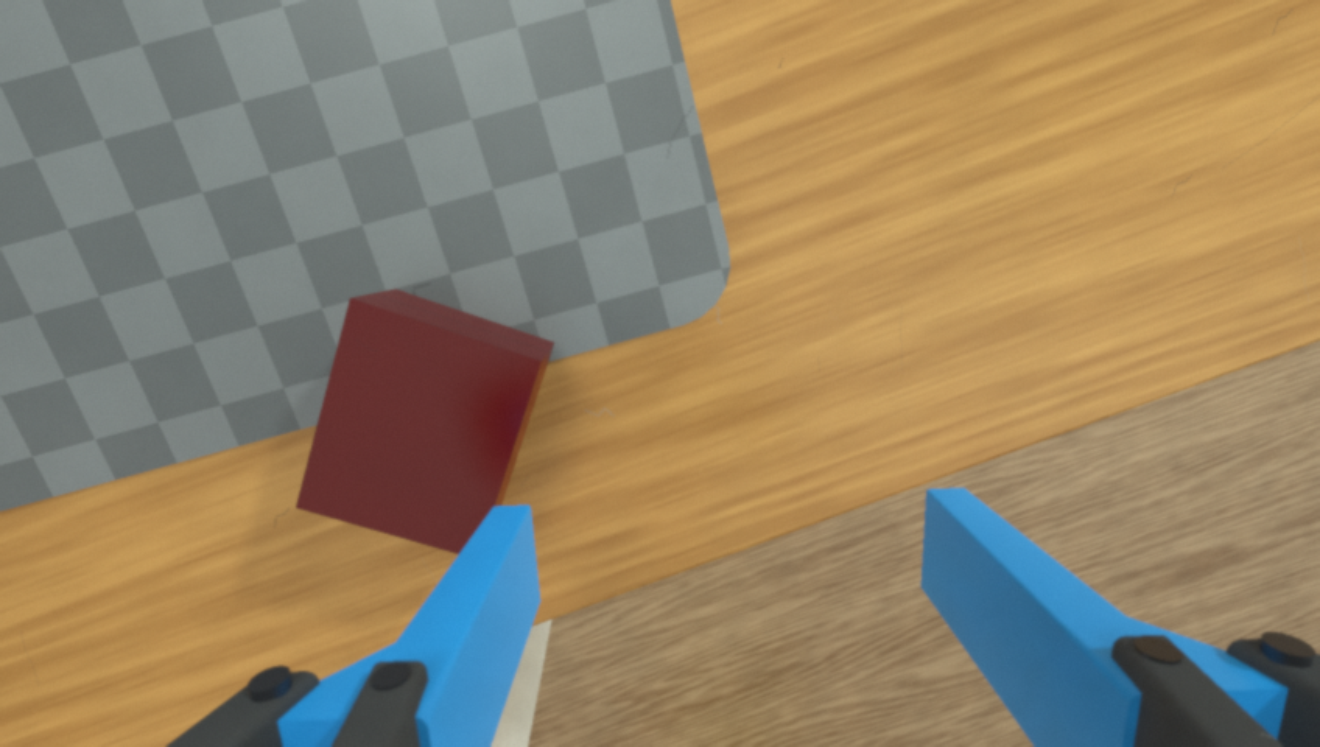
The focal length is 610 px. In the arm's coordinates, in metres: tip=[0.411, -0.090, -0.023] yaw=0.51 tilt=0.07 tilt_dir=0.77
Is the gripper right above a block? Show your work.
Block: at (421, 419)
Spot straight below the gripper: (699, 464)
Offset right in the image ≈ -0.067 m
Offset up in the image ≈ 0.027 m
Image right, in the arm's axes = (cos(yaw), sin(yaw)) = (cos(0.51), sin(0.51)) = (0.873, 0.488)
Image up, in the arm's axes = (-sin(yaw), cos(yaw)) = (-0.488, 0.873)
Move = offset right × image right + offset up × image up = -0.067 × (0.873, 0.488) + 0.027 × (-0.488, 0.873) = (-0.072, -0.009) m
Goal = tip + move = (0.411, -0.090) + (-0.072, -0.009) = (0.339, -0.099) m
Length of the move = √((-0.072)² + (-0.009)²) = 0.073 m
Lined up (within 0.02 m)? 0.073 ≥ 0.02, so no
